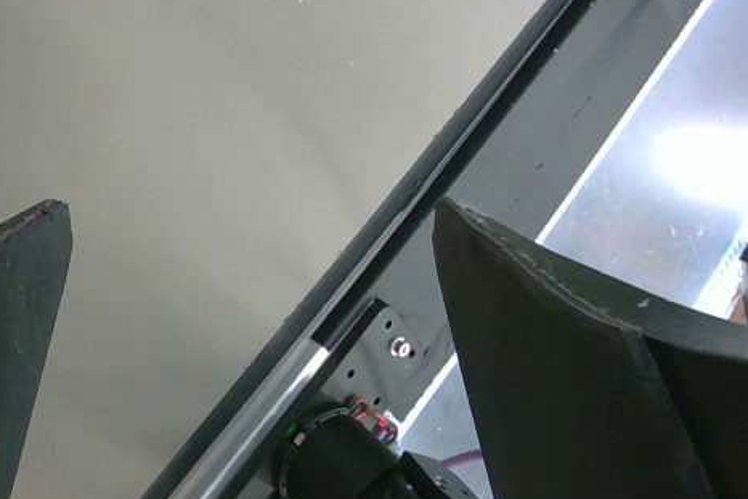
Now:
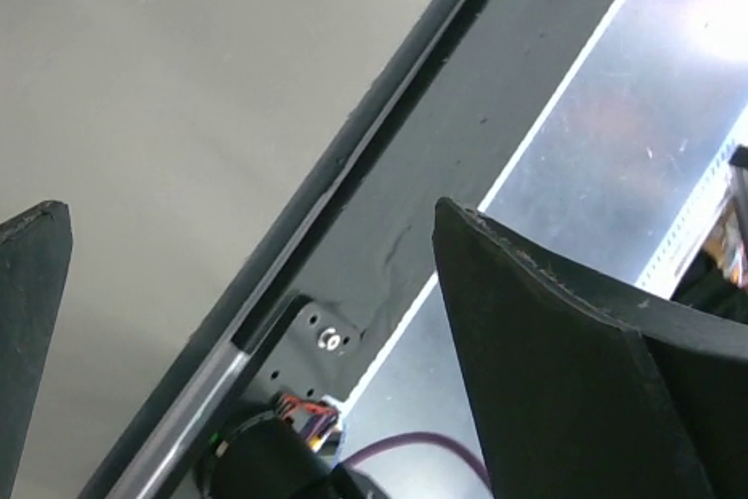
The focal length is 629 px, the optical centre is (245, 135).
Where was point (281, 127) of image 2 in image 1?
[380, 137]
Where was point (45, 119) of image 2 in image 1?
[208, 89]
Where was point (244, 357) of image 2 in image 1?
[321, 356]
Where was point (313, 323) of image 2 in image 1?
[388, 328]
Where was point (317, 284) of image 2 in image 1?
[391, 294]
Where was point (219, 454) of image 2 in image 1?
[297, 444]
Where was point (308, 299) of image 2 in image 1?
[385, 304]
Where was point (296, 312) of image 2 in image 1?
[374, 314]
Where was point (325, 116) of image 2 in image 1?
[413, 135]
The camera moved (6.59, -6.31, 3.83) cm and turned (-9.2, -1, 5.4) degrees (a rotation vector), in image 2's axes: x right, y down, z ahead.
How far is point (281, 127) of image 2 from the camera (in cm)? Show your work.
In image 1: (380, 137)
Lens distortion: small
Without the rotation = (380, 137) rotated by (9.2, 1, -5.4) degrees = (388, 22)
Disparity in x = 388 - 281 = 107 px
Pixels from centre = 388 - 245 = 143 px
Depth = (focal length * move right - pixels from centre * move ahead) / disparity = (629 * 6.59 - 143 * 3.83) / 107 = (4145.11 - 547.69) / 107 = 3597.42 / 107 = 33.6 cm
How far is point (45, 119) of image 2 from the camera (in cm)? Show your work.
In image 1: (208, 89)
Lens distortion: small
Without the rotation = (208, 89) rotated by (9.2, 1, -5.4) degrees = (209, -11)
Disparity in x = 209 - 45 = 164 px
Pixels from centre = 209 - 245 = -36 px
Depth = (focal length * move right - pixels from centre * move ahead) / disparity = (629 * 6.59 - (-36) * 3.83) / 164 = (4145.11 - (-137.88)) / 164 = 4282.99 / 164 = 26.1 cm
